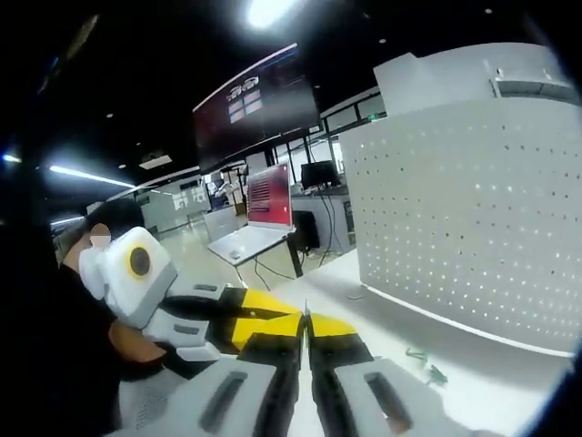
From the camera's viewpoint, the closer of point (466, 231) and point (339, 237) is point (466, 231).
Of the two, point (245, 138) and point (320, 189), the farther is point (320, 189).
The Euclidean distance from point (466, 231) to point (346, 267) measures 16.2 inches.
